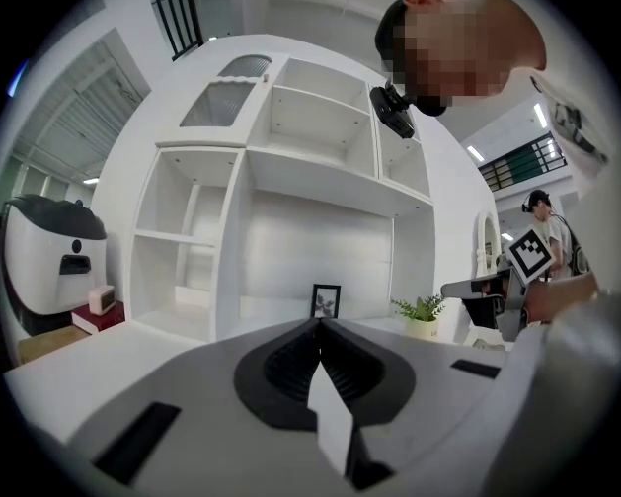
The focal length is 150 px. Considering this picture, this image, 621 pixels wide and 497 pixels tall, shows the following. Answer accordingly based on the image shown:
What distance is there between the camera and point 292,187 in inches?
20.69

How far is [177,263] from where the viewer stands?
0.537 m

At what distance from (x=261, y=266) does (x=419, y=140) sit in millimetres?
928

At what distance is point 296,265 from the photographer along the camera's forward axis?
63.2 cm

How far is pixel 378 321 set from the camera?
583 millimetres

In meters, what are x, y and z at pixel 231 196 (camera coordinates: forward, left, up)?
(0.310, 0.182, 0.120)

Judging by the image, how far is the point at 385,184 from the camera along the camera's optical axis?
0.423 m

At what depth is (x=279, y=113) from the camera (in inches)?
18.94

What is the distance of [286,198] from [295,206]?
0.055 m

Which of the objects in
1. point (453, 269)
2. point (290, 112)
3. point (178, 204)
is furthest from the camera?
point (453, 269)

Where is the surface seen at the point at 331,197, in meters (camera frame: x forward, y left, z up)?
(0.572, -0.082, 0.206)

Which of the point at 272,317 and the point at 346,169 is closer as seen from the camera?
the point at 346,169

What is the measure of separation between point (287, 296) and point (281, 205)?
15.81 inches

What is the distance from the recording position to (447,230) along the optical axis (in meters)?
0.817

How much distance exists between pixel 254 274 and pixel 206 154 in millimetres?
458

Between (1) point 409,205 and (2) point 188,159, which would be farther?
(1) point 409,205

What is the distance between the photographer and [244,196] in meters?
0.406

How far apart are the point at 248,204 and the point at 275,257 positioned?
9.87 inches

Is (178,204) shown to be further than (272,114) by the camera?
No

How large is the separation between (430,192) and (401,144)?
0.905 ft

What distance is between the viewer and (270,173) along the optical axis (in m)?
0.439

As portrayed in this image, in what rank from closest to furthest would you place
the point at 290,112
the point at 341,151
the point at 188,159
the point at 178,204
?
the point at 188,159 < the point at 178,204 < the point at 290,112 < the point at 341,151

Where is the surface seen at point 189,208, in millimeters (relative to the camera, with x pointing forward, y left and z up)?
(566, 557, 179)
